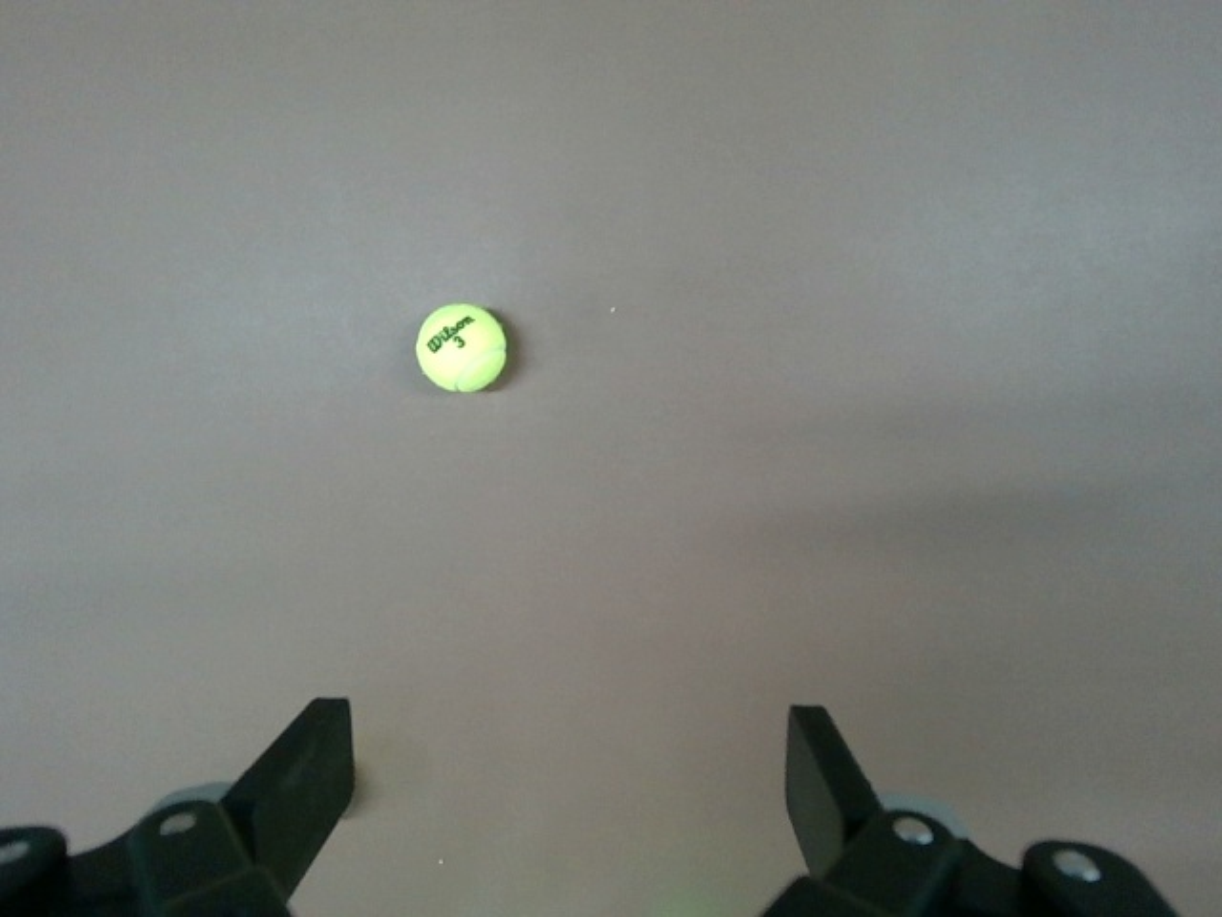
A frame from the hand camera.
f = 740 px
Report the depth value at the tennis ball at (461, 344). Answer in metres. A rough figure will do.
~0.56 metres.
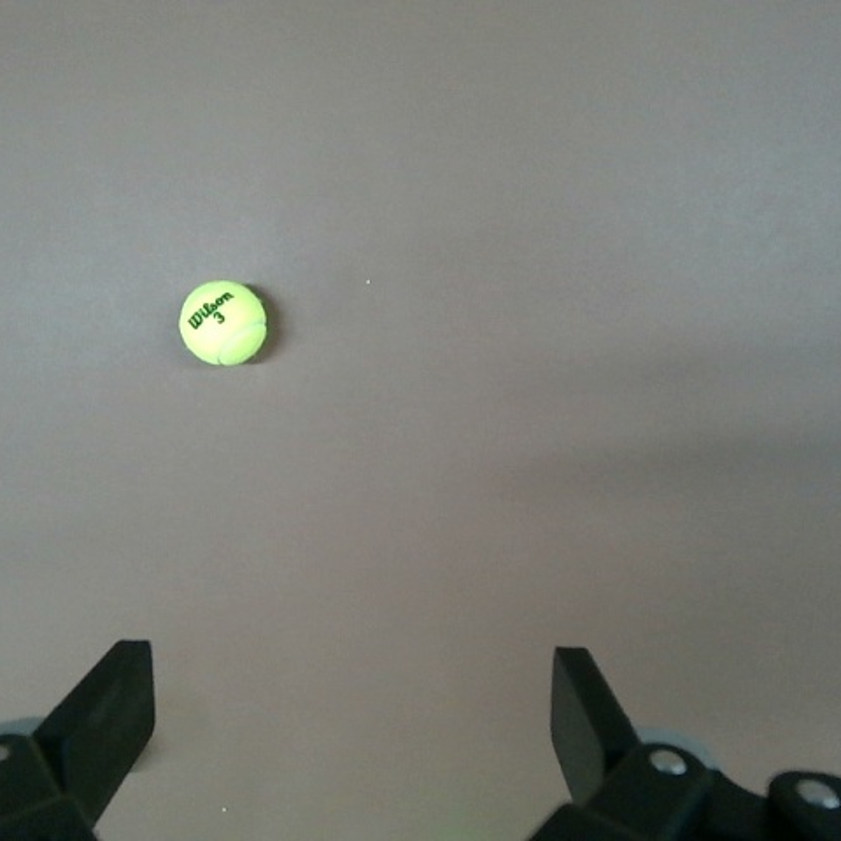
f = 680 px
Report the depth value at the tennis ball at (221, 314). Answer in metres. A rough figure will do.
~0.53 metres.
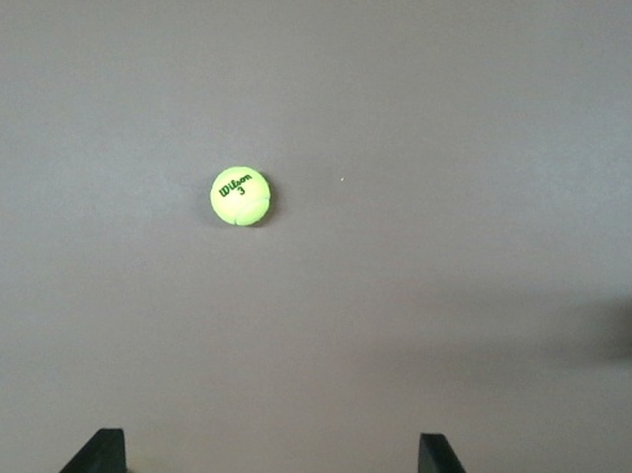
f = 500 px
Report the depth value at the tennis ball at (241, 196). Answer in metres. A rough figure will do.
~0.56 metres.
